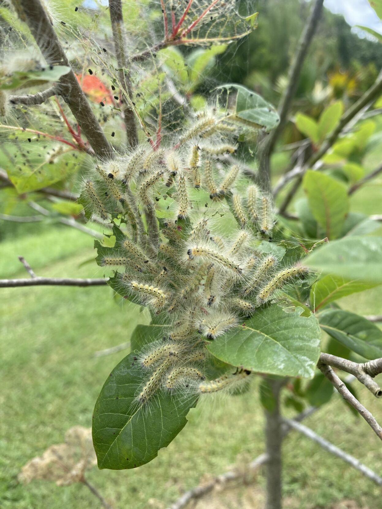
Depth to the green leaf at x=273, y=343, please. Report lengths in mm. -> The camera is 218 mm from the green leaf at x=273, y=343.
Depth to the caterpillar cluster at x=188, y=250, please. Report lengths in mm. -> The camera is 249 mm from the caterpillar cluster at x=188, y=250.
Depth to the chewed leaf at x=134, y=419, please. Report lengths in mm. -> The camera is 239 mm from the chewed leaf at x=134, y=419.
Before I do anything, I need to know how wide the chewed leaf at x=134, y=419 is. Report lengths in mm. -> 38 mm
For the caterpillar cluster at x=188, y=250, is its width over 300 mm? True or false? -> False.
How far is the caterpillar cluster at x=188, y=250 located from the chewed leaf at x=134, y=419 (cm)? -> That's roughly 8.2 cm.
